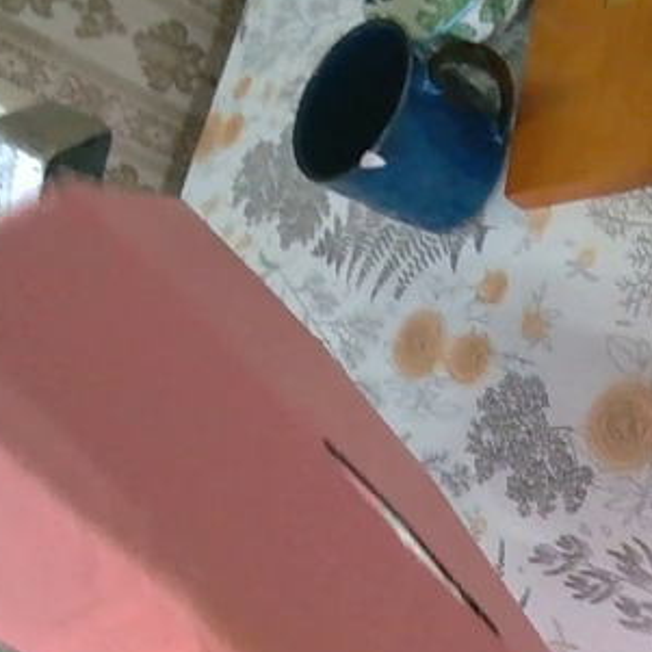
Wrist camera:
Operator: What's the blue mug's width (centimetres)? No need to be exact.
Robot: 12
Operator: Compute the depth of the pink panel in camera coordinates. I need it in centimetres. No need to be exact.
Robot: 11
